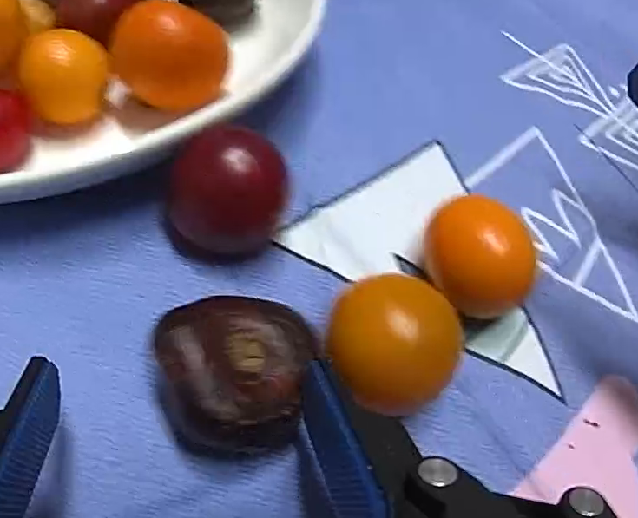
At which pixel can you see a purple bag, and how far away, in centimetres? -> I can't spot any purple bag.
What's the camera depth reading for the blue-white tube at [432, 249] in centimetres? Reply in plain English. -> This image doesn't seem to have a blue-white tube in it.
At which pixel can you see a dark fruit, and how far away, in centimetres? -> [233, 374], 12.3cm
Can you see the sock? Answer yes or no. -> no
